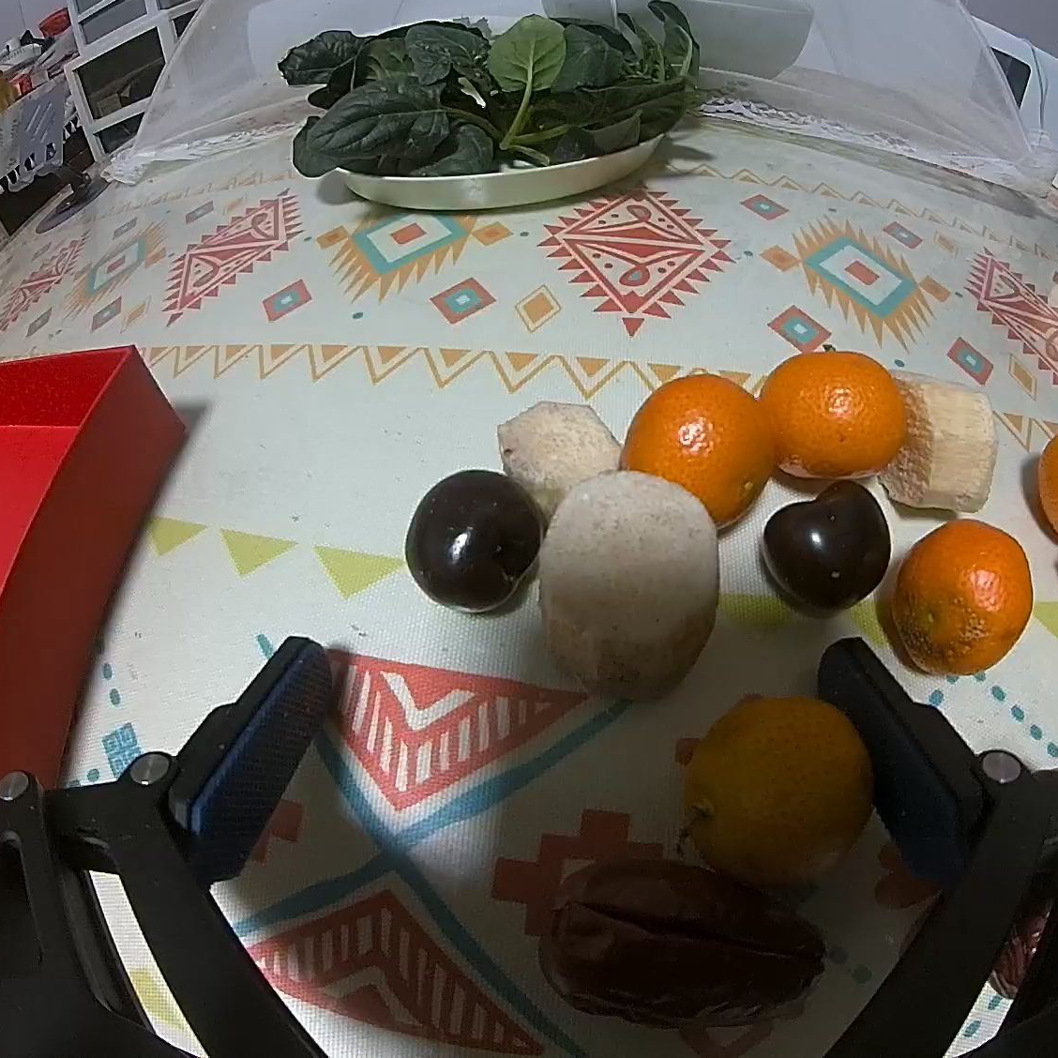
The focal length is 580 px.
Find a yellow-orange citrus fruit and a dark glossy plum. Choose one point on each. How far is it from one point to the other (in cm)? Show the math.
Yellow-orange citrus fruit: at (778, 792), depth ≈ 7.4 cm
Dark glossy plum: at (474, 538), depth ≈ 10.8 cm
Gap across the image ≈ 6.1 cm
Depth gap = 10.8 - 7.4 = 3.4 cm
Total distance = √(gap across the image² + depth gap²) = √(6.1² + 3.4²) = 7.0 cm
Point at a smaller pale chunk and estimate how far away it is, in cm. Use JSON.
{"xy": [558, 449], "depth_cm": 12.4}
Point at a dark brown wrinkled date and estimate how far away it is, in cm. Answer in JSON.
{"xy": [680, 942], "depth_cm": 6.5}
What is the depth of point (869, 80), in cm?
25.9
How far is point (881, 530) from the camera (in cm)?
10.8
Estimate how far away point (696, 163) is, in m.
0.26
